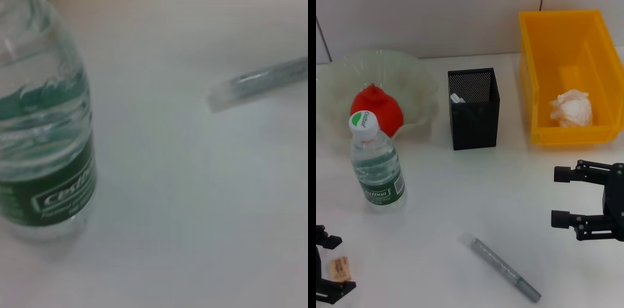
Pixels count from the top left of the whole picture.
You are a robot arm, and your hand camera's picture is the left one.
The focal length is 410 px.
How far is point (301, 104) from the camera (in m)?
0.291
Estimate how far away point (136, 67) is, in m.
0.307
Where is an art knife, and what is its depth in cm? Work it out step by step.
Position in the image: (273, 78)
Endpoints: (274, 65), (281, 87)
Size in pixels = sqrt((281 - 274)**2 + (87 - 65)**2) = 23 px
Real size ~ 1.7 cm
Depth = focal length * real size / size in pixels = 410 * 1.7 / 23 = 30.3 cm
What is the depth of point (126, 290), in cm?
22.2
